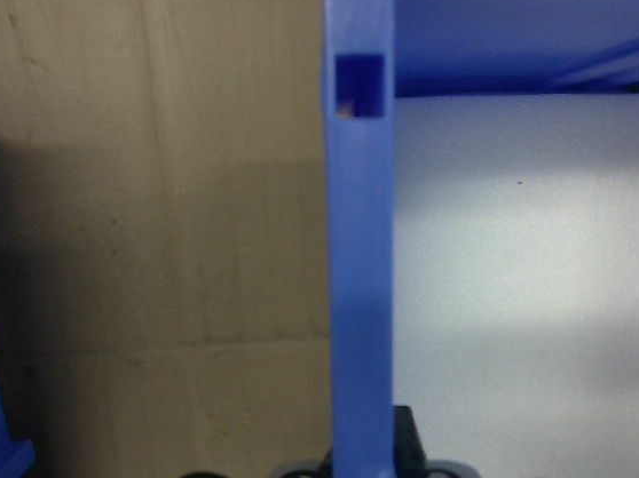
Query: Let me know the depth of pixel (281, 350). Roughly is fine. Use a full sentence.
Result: The depth of pixel (281, 350) is 31 cm.
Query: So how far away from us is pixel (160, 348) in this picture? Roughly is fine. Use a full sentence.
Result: In this image, the depth of pixel (160, 348) is roughly 30 cm.
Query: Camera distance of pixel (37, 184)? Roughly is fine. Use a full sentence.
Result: Measured from the camera, pixel (37, 184) is 29 cm away.
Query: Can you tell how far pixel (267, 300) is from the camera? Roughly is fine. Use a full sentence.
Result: From the lens, pixel (267, 300) is about 30 cm away.
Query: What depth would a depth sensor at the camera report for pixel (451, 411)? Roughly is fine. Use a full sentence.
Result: From the lens, pixel (451, 411) is about 31 cm away.
